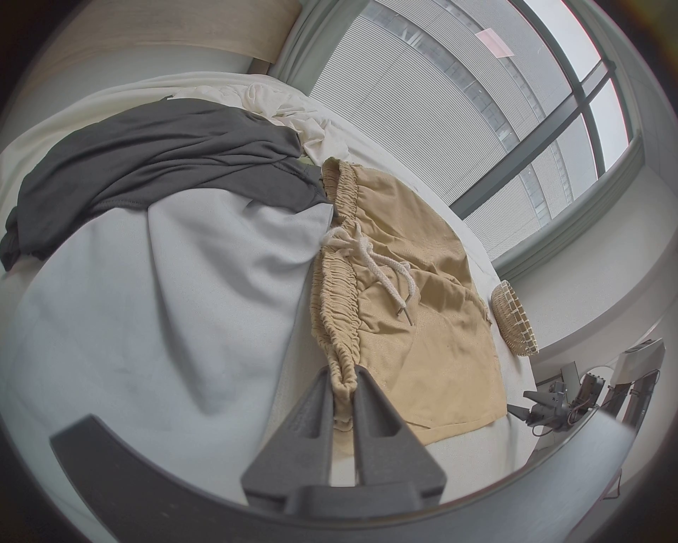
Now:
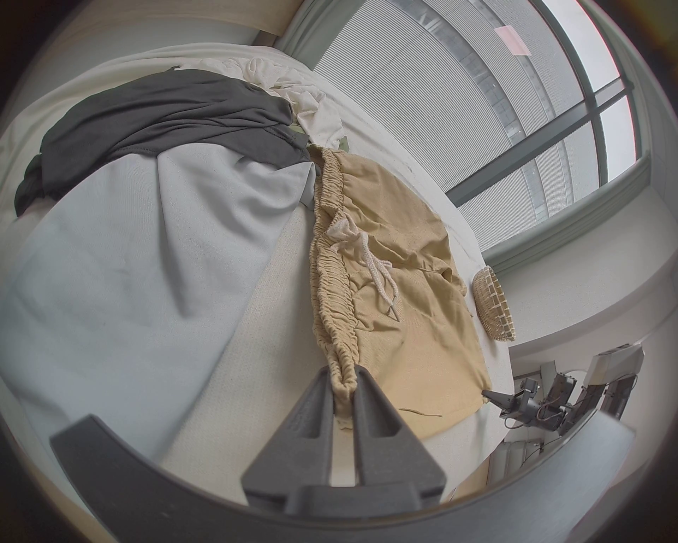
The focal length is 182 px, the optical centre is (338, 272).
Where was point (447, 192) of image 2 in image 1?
[450, 205]
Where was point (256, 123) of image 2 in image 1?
[263, 159]
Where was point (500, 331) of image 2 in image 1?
[524, 347]
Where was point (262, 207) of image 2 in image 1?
[281, 265]
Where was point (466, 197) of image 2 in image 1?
[470, 209]
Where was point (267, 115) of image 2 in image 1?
[274, 147]
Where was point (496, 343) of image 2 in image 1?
[519, 358]
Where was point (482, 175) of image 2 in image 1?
[484, 185]
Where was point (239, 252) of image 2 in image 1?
[261, 326]
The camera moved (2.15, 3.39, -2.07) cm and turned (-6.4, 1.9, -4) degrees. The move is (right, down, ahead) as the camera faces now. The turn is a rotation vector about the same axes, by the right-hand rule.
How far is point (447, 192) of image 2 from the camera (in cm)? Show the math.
Same point in image 1: (450, 205)
Lens distortion: too large to triangulate
Depth: about 126.7 cm
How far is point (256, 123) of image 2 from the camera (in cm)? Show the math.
Same point in image 1: (263, 159)
Lens distortion: too large to triangulate
Depth: about 15.1 cm
